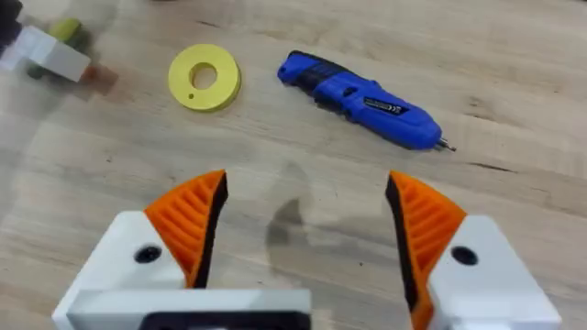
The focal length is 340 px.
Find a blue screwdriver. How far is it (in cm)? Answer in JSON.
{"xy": [351, 95], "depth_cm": 39.0}
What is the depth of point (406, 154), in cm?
41.6
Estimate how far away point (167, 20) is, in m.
0.458
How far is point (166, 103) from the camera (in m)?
0.438
